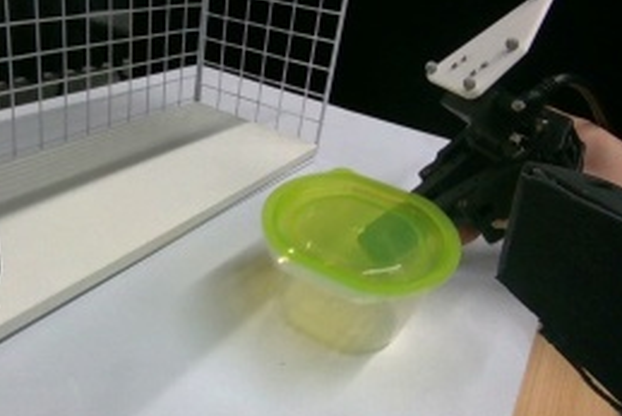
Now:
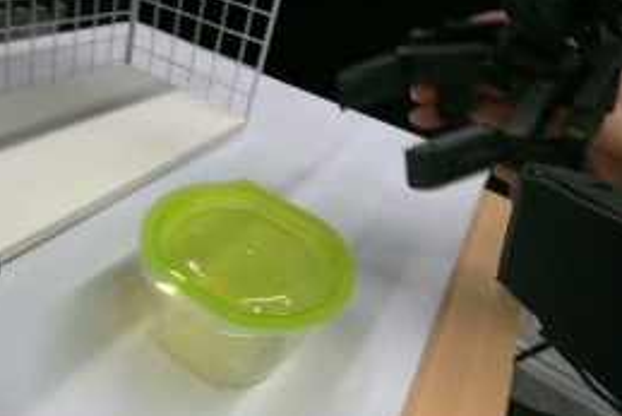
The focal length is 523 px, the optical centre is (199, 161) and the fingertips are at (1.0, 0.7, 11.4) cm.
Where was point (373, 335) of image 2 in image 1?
[486, 306]
